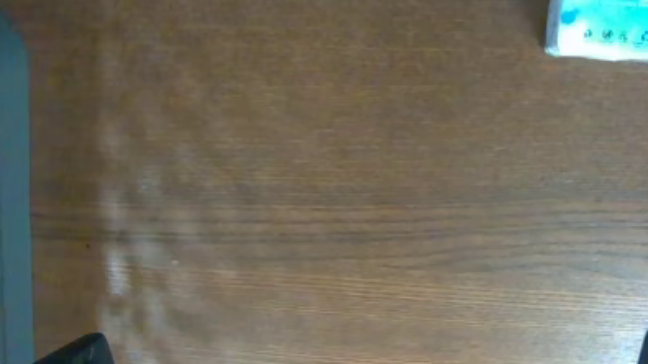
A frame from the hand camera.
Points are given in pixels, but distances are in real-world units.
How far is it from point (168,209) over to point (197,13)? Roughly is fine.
11 cm

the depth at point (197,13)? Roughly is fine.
28 cm

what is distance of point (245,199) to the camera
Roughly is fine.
30 cm

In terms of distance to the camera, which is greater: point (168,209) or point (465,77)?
point (168,209)

